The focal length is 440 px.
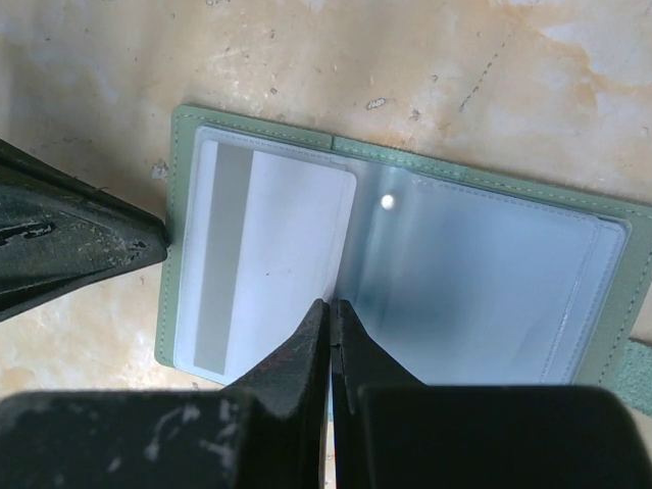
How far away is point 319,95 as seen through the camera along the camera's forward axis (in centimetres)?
14.3

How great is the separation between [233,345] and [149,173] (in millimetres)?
73

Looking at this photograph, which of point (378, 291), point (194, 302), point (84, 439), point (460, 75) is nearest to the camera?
point (84, 439)

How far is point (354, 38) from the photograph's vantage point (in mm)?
136

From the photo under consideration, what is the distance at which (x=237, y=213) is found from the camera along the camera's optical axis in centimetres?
15.9

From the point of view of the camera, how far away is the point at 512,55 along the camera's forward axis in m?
0.12

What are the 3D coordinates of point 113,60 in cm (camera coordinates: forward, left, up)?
(16.3, 7.7, 6.7)

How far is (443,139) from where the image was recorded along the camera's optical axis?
13.5cm

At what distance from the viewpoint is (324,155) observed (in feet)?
0.48

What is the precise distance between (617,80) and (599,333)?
7.4 cm

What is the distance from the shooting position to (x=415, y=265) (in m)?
0.14

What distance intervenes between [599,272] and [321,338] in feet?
0.28

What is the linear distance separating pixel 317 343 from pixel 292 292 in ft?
0.19

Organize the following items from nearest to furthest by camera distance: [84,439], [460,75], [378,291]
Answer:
[84,439], [460,75], [378,291]

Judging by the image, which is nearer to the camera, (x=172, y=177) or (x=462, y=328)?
(x=462, y=328)

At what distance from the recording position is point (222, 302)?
6.69 inches

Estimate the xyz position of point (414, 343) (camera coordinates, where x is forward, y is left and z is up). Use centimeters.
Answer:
(14.9, -3.0, -3.4)

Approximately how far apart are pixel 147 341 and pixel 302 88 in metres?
0.12

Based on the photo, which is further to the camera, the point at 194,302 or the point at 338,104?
the point at 194,302

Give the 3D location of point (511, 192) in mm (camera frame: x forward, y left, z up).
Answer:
(131, -56, 16)

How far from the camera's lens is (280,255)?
157 mm

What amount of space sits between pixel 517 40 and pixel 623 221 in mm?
60
